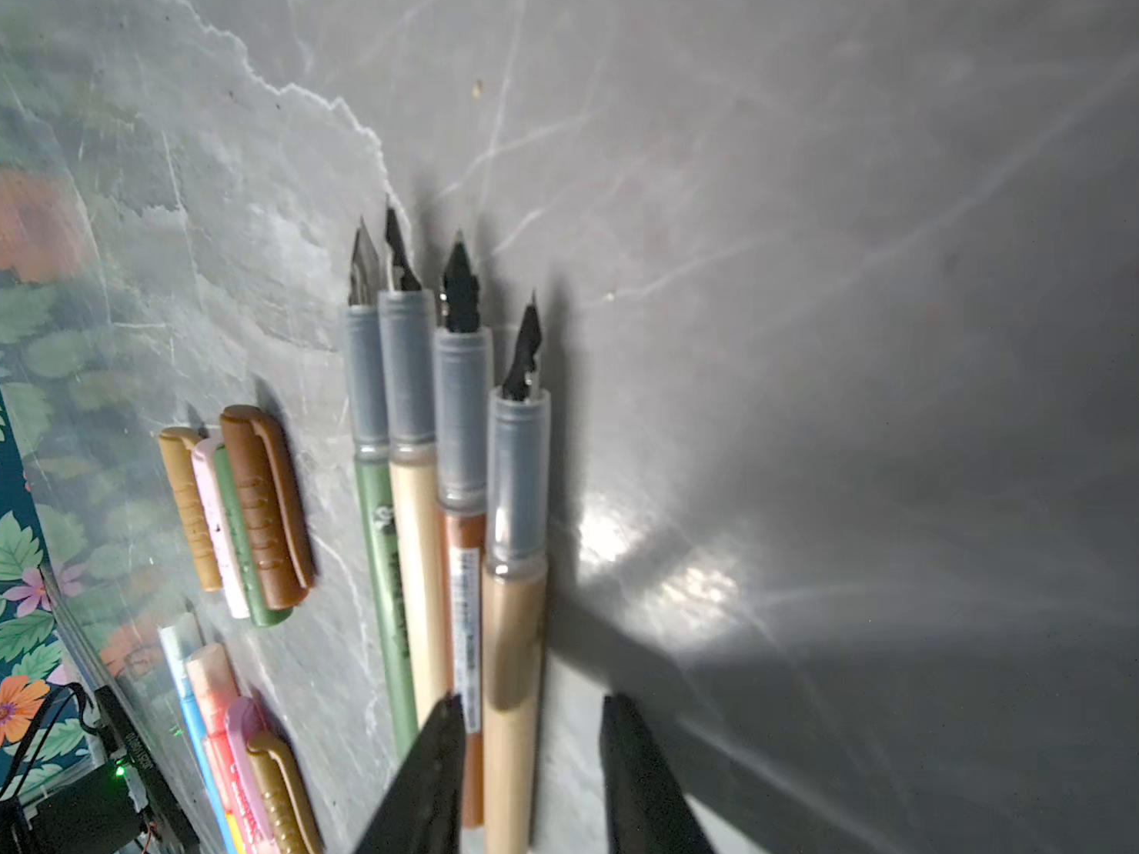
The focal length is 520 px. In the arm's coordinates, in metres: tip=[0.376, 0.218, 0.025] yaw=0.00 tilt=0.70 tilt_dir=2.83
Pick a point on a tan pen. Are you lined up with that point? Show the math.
Tan pen: pixel (512, 661)
Going straight down, the gripper lands at: (564, 677)
Offset right in the image ≈ -0.005 m
Offset up in the image ≈ 0.008 m
Image right, in the arm's axes = (cos(yaw), sin(yaw)) = (cos(0.00), sin(0.00)) = (1.000, 0.000)
Image up, in the arm's axes = (-sin(yaw), cos(yaw)) = (0.000, 1.000)
Move = offset right × image right + offset up × image up = -0.005 × (1.000, 0.000) + 0.008 × (0.000, 1.000) = (-0.005, 0.008) m
New position = tip + move = (0.376, 0.218) + (-0.005, 0.008) = (0.371, 0.226) m
Length of the move = √((-0.005)² + 0.008²) = 0.009 m
Lined up (within 0.02 m)? 0.009 < 0.02, so yes
